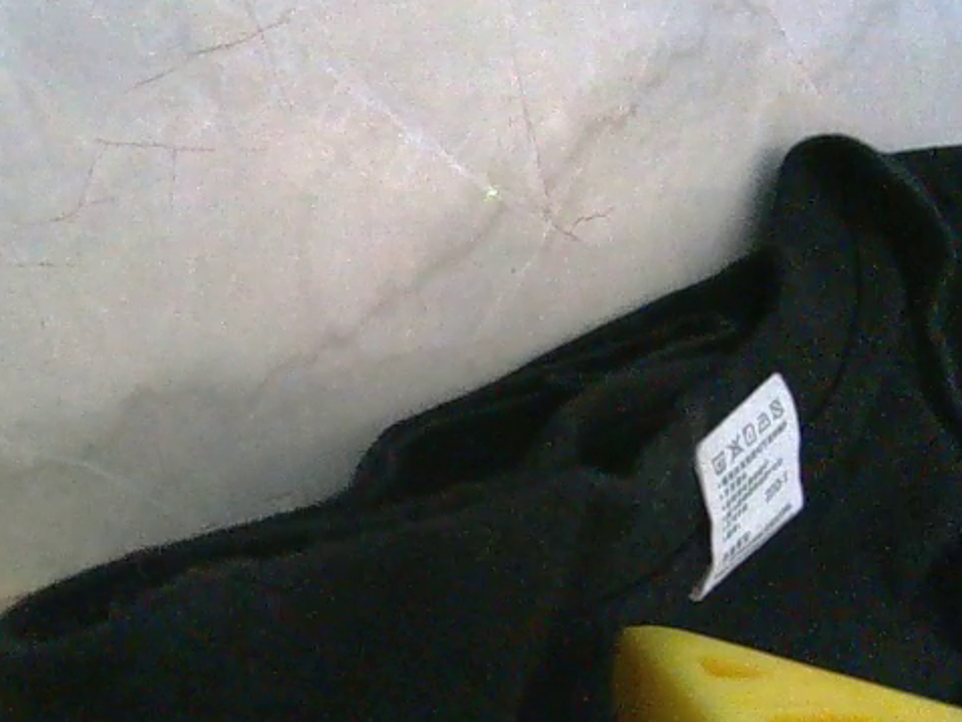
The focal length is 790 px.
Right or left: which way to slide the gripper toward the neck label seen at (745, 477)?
Right
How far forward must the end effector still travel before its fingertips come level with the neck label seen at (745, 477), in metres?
0.029 metres
